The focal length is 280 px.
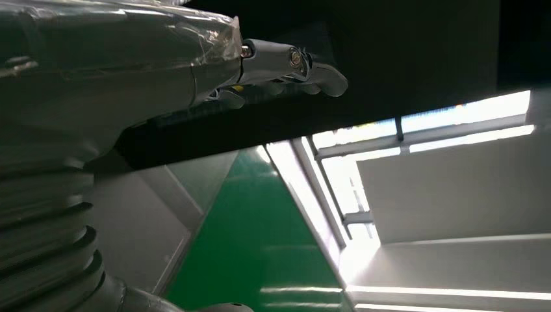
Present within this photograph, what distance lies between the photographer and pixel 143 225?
0.376 metres

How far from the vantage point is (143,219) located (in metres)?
0.377

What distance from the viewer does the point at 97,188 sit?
32.6 centimetres

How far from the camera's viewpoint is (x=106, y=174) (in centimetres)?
34.0

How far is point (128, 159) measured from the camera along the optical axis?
1.176 feet

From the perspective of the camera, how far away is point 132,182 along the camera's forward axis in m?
0.371

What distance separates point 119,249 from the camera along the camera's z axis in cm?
33.9
